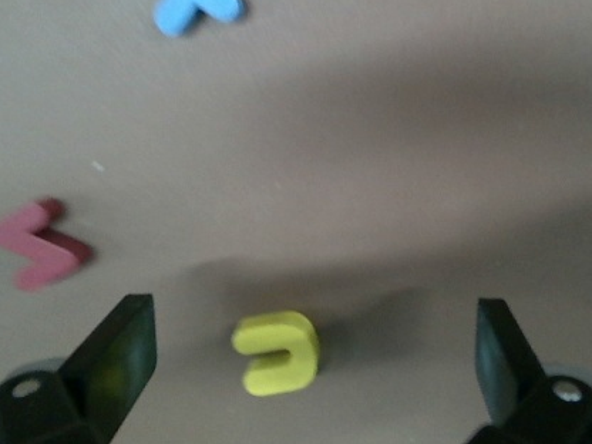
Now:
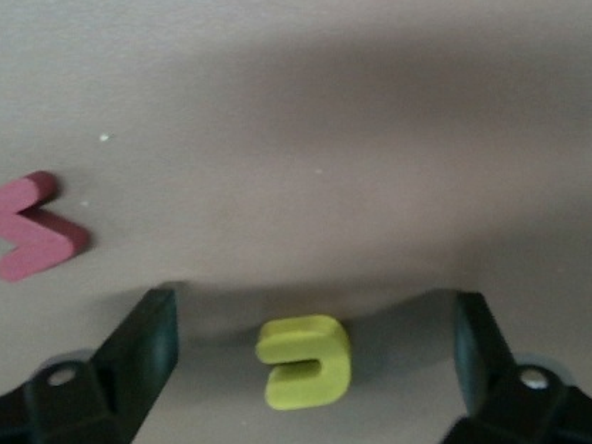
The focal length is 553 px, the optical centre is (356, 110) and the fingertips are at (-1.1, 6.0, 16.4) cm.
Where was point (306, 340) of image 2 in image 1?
[276, 333]
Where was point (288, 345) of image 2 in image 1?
[261, 337]
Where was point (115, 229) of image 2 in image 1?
[113, 244]
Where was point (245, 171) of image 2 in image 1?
[220, 190]
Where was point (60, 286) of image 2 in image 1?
[69, 294]
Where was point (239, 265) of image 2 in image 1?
[218, 270]
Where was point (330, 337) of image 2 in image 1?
[298, 330]
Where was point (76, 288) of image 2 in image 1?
[82, 295]
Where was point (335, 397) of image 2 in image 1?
[304, 383]
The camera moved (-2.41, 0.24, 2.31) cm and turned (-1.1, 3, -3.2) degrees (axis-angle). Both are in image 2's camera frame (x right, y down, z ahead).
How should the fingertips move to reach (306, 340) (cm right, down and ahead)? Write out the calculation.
Match in image 1: (276, 333)
Lens distortion: small
Without the rotation = (276, 333) rotated by (1.1, -3, 3.2) degrees = (235, 317)
Parallax in x = 235 − 306 = -71 px
Pixels from centre = 235 − 356 = -121 px
Depth = (focal length × move right − pixels from centre × move ahead) ÷ parallax = (553 × (-2.41) − (-121) × 2.31) ÷ (-71) = (-1332.73 − (-279.51)) ÷ (-71) = -1053.22 ÷ (-71) = 14.8 cm
Right of the camera = (x − centre x) × depth ÷ focal length = (306 − 356) × 14.8 ÷ 553 = -1.3 cm
Down from the camera = (y − centre y) × depth ÷ focal length = (340 − 110) × 14.8 ÷ 553 = 6.2 cm
From the fingertips = (right, down, depth) − fingertips = (-1.3, 6.2, 14.8) − (-1.1, 6.0, 16.4) = (-0.2, 0.2, -1.6) cm
Would closing now pinch that exact spot? yes
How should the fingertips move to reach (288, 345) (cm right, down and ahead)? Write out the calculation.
Match in image 1: (261, 337)
Lens distortion: small
Without the rotation = (261, 337) rotated by (1.1, -3, 3.2) degrees = (219, 321)
Parallax in x = 219 − 288 = -69 px
Pixels from centre = 219 − 356 = -137 px
Depth = (focal length × move right − pixels from centre × move ahead) ÷ parallax = (553 × (-2.41) − (-137) × 2.31) ÷ (-69) = (-1332.73 − (-316.47)) ÷ (-69) = -1016.26 ÷ (-69) = 14.7 cm
Right of the camera = (x − centre x) × depth ÷ focal length = (288 − 356) × 14.7 ÷ 553 = -1.8 cm
Down from the camera = (y − centre y) × depth ÷ focal length = (345 − 110) × 14.7 ÷ 553 = 6.2 cm
From the fingertips = (right, down, depth) − fingertips = (-1.8, 6.2, 14.7) − (-1.1, 6.0, 16.4) = (-0.7, 0.2, -1.7) cm
Would closing now pinch that exact spot? yes
